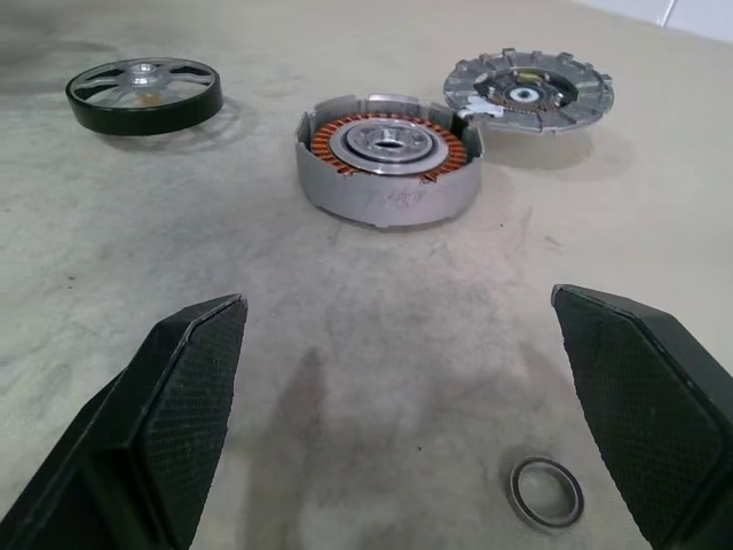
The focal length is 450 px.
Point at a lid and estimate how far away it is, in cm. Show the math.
Pixel: (515, 91)
Endpoints: (445, 83), (613, 98)
Apparent size = √((613 − 445)² + (98 − 83)²) = 169 px
Real size ≈ 9.3 cm
Distance = focal length × real size / apparent size = 450 × 9.3 / 169 = 24.8 cm
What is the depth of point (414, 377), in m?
0.149
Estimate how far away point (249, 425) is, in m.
0.134
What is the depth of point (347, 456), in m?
0.129
